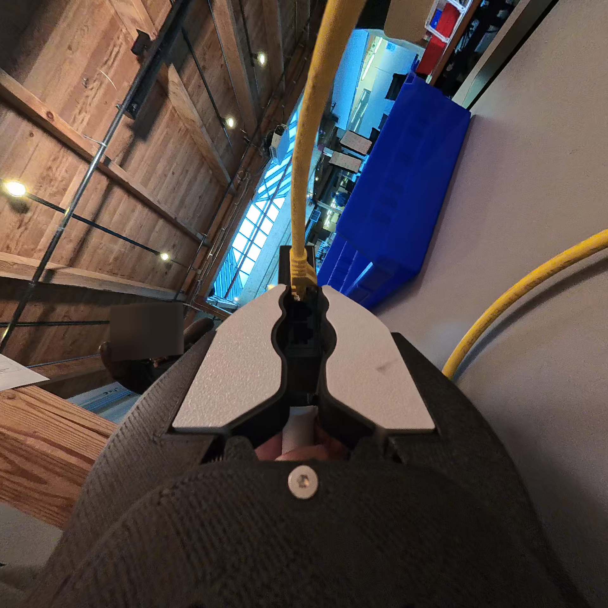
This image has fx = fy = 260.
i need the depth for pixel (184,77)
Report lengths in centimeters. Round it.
Pixel (184,77) sits about 331 cm away.

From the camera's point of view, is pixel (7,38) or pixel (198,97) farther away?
Pixel (198,97), by depth.

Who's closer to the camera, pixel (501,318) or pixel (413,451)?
Pixel (413,451).

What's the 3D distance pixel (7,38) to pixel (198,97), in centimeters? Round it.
Estimated: 226 cm.

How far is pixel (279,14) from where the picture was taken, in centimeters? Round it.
I'd estimate 409 cm.

